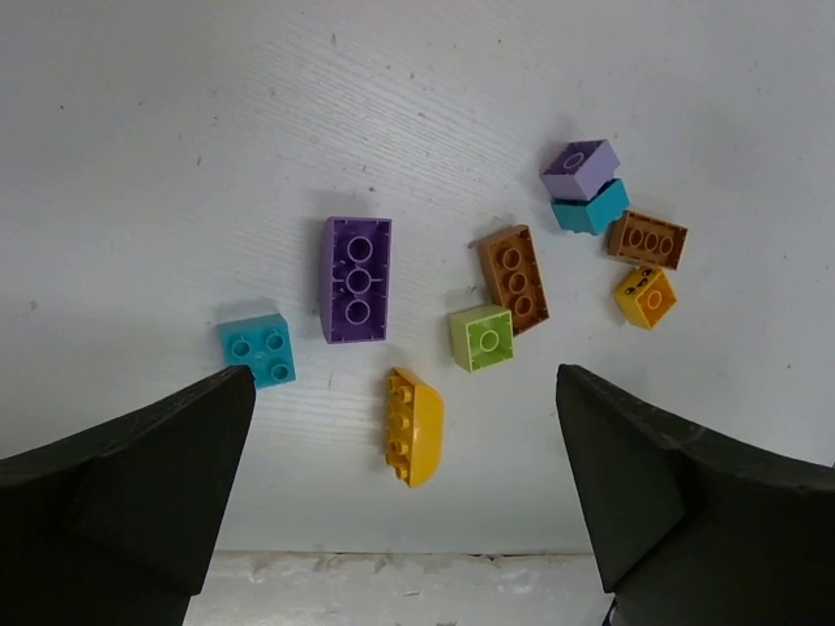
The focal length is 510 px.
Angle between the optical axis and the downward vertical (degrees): 29
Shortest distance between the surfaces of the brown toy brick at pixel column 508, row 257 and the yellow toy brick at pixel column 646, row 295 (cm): 6.3
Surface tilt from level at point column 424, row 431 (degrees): 2
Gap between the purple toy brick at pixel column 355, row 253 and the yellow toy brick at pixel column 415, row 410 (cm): 2.9
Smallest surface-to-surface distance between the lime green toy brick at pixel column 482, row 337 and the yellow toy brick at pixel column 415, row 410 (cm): 2.4
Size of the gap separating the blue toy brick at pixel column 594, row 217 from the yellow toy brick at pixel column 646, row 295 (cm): 6.0
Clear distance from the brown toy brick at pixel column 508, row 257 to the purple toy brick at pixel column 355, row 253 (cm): 6.1
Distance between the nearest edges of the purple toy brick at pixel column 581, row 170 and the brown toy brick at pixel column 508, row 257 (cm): 2.6
